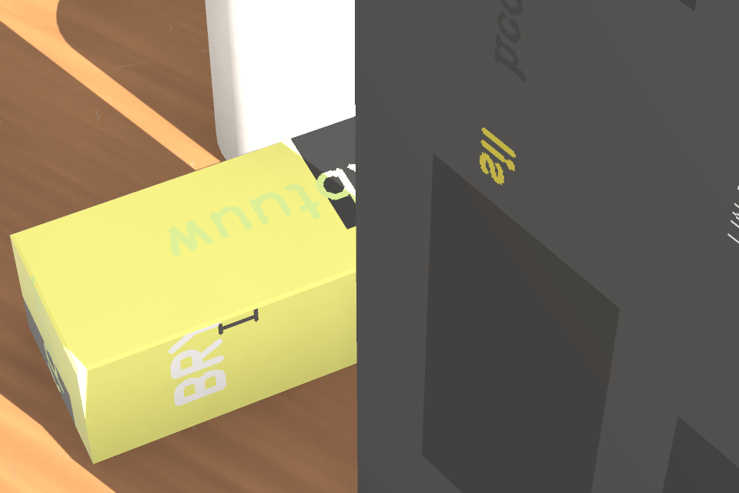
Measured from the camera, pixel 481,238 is 359 millimetres away.
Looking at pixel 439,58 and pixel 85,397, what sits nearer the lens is pixel 439,58.
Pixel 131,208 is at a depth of 499 millimetres.
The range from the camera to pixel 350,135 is 515 millimetres.
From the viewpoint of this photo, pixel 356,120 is 373 millimetres away.
